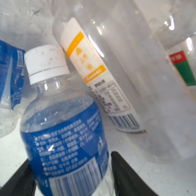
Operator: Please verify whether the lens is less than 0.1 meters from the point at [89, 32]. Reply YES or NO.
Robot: YES
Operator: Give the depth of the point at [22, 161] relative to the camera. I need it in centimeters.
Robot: 11.6 centimeters
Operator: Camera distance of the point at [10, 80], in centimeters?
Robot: 7.0 centimeters
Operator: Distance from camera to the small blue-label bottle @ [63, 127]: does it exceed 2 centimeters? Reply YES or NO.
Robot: YES
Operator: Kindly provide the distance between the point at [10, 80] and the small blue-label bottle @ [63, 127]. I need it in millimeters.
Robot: 54 millimeters
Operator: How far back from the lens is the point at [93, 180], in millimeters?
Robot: 68 millimeters
